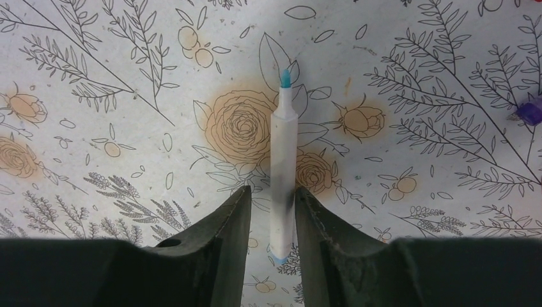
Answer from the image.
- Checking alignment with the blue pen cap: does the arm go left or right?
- Right.
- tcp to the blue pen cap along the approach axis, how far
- 0.008 metres.
